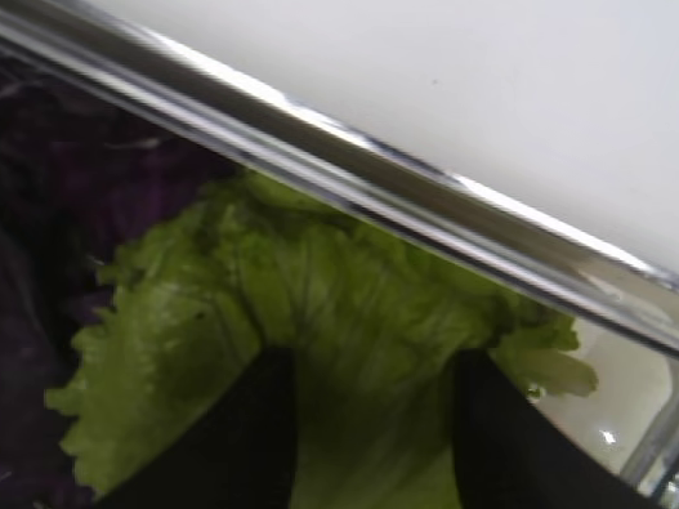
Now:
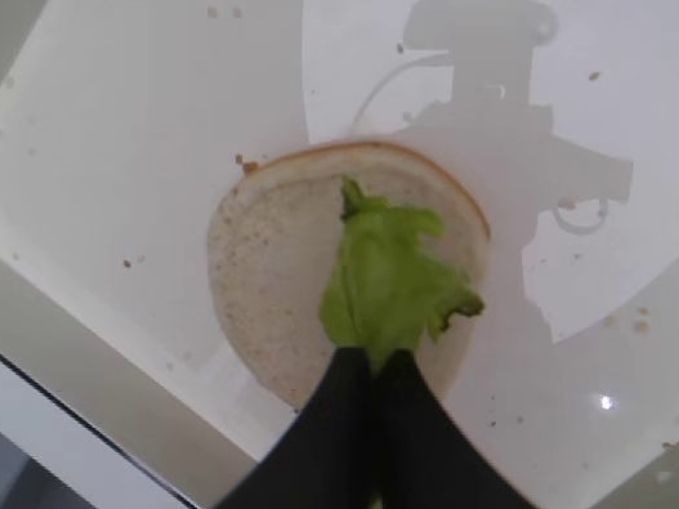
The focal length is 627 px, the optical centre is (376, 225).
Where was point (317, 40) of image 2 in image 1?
out of view
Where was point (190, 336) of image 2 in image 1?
out of view
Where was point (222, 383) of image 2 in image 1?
out of view
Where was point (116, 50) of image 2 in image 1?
out of view
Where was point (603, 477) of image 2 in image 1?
out of view
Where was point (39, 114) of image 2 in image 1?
out of view
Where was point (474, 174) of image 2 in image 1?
out of view
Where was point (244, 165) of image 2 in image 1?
out of view
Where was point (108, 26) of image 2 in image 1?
out of view
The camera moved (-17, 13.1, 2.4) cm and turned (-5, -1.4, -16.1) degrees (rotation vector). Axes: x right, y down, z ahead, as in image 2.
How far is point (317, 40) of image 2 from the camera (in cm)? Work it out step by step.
Match in image 1: out of view, so can't triangulate
Depth by eye ≈ 18.1 cm
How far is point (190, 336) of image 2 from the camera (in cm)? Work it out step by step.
Match in image 1: out of view, so can't triangulate
Depth by eye ≈ 21.7 cm
